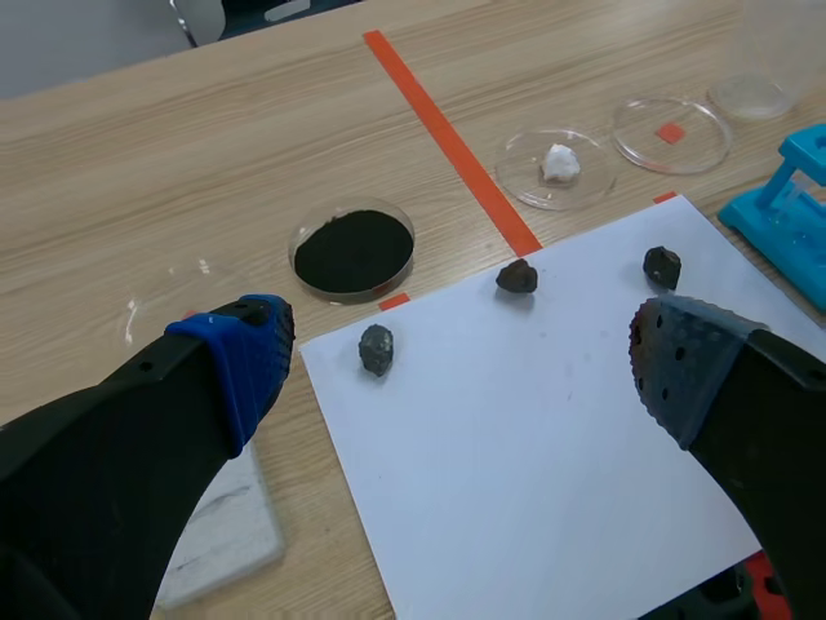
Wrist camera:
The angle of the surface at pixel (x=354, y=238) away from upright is 88 deg.
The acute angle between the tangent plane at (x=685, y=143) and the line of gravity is 89 deg.
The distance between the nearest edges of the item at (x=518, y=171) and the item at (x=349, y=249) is 0.081 meters.
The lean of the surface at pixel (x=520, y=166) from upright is 90 deg.
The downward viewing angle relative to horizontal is 56 deg.
